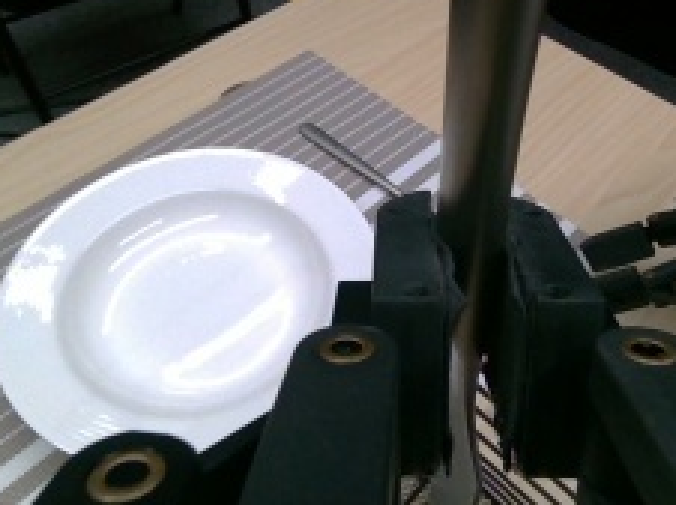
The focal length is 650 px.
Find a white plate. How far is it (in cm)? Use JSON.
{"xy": [166, 294], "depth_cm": 38.7}
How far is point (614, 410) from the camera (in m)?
0.067
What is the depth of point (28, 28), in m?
1.517
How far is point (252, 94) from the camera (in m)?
0.519
